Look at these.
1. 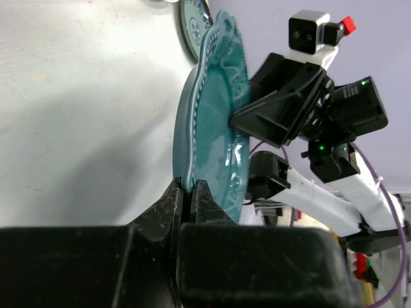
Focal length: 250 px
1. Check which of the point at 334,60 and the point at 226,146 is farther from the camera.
The point at 334,60.
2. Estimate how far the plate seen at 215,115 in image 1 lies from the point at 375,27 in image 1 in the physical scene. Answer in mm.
~556 millimetres.
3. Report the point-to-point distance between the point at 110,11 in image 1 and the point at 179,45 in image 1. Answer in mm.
~166 millimetres.
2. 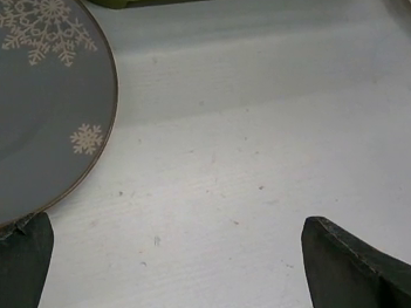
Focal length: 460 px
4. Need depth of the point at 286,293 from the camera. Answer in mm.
~365 millimetres.
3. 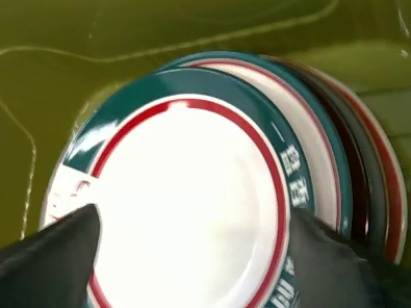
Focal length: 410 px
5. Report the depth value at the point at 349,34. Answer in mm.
~280 millimetres.
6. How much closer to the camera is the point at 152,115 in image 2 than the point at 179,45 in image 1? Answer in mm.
73 millimetres.
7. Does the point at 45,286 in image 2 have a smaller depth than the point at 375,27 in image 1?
Yes.
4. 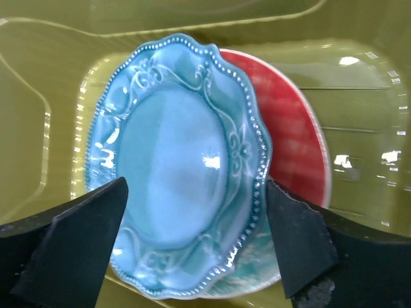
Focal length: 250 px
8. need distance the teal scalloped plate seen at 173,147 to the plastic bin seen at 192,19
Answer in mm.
~106 millimetres.
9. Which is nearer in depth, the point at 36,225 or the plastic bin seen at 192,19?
The point at 36,225.
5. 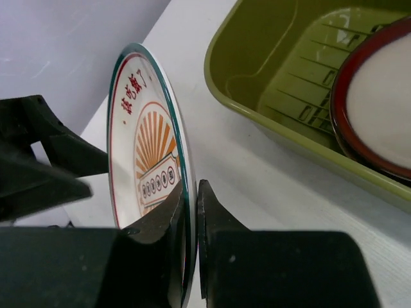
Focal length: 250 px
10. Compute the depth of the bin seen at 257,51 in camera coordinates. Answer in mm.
~357 millimetres.
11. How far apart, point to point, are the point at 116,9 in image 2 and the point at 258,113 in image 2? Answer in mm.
~149 millimetres.
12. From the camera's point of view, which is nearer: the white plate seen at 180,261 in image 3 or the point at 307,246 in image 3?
The point at 307,246 in image 3.
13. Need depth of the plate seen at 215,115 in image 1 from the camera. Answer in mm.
~224 millimetres.
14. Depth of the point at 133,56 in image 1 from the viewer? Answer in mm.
~333 millimetres.
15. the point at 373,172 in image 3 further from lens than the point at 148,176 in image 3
No.
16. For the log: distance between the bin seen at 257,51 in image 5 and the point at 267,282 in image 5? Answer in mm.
~373 millimetres.
